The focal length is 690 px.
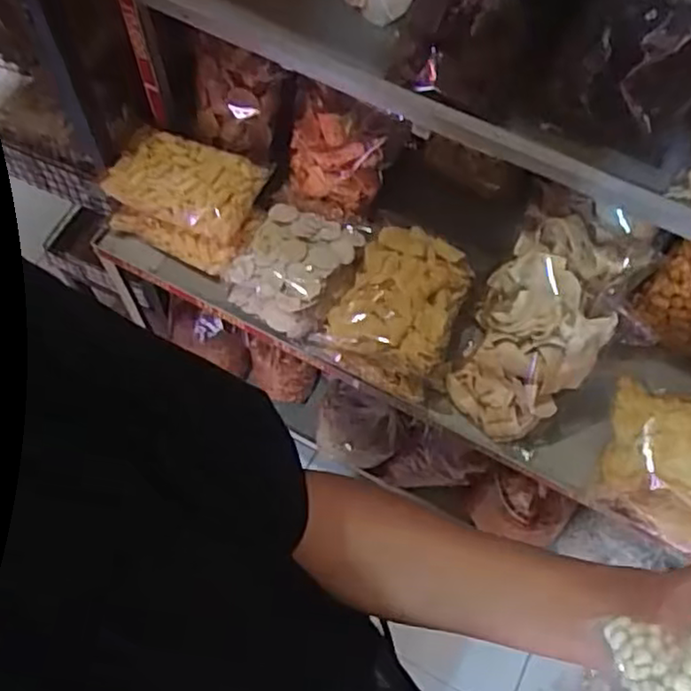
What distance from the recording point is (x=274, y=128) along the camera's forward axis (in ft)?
3.314

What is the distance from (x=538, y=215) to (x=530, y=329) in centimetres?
15.5

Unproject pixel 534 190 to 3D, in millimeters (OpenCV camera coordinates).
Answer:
(293, -239, 1067)

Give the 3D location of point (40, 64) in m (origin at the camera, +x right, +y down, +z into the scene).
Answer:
(-0.406, -0.374, 0.915)

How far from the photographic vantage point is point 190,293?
41.02 inches

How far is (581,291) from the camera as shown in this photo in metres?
0.882

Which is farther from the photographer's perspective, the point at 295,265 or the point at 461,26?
the point at 295,265

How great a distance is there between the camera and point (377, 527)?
1.435 ft

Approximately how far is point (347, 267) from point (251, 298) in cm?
14.9

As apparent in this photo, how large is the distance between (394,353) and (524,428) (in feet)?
0.670

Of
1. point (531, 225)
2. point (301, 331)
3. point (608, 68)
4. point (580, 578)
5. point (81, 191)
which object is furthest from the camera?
point (81, 191)

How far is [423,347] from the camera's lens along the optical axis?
0.924 m

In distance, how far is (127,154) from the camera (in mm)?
1026

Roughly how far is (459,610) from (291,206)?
749mm

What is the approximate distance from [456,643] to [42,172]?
46.58 inches

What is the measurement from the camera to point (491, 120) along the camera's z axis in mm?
794

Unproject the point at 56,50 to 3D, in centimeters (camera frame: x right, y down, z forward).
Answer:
(-36.8, -37.5, 87.7)

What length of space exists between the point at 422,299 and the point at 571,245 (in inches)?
8.07

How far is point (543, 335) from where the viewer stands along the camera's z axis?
34.64 inches

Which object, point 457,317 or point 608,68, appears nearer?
point 608,68

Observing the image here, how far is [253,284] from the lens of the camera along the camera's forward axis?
1.002 meters

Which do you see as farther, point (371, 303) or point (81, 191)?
point (81, 191)

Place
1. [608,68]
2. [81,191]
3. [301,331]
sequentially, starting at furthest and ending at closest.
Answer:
[81,191] > [301,331] > [608,68]
